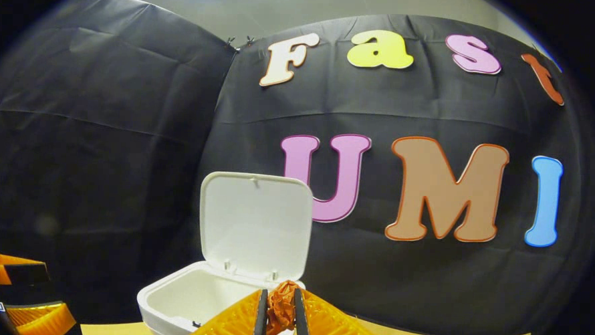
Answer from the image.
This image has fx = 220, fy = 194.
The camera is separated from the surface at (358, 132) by 26 inches.
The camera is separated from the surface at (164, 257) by 32 inches.
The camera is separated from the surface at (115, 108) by 27 inches.
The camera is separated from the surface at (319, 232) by 27 inches.
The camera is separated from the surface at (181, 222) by 36 inches.
